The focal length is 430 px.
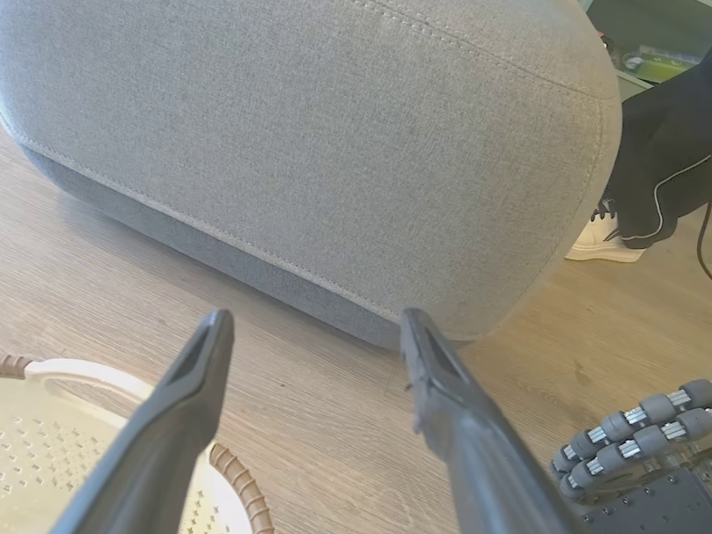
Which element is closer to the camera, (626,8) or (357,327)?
(357,327)

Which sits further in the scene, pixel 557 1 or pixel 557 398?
pixel 557 398

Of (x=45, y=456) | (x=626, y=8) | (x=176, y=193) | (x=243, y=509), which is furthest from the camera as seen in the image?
(x=626, y=8)

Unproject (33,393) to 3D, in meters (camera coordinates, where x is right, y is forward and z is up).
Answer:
(-0.182, 0.229, -0.072)

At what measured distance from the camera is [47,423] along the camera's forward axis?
244 mm

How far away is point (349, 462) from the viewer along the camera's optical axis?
40.9 centimetres

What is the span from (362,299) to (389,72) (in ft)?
0.625

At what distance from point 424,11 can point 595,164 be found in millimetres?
157

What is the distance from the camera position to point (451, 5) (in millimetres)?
285

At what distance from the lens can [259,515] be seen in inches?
8.42

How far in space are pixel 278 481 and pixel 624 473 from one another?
0.288 meters

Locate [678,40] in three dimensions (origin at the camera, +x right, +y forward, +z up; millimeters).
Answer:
(1004, 1361, 707)

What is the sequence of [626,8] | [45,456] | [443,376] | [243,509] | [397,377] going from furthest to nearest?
[626,8] > [397,377] > [45,456] > [243,509] > [443,376]

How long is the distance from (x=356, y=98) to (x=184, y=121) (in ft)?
0.469

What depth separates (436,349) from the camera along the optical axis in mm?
91

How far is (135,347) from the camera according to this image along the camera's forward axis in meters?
0.419

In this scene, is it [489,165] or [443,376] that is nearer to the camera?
[443,376]

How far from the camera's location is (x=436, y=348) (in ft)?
0.300

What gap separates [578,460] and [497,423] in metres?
0.388

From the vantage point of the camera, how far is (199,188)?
14.68 inches

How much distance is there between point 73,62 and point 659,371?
2.745 ft

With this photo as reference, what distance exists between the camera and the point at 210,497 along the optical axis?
241 millimetres

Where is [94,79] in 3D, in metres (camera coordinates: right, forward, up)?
(-0.214, 0.338, 0.154)
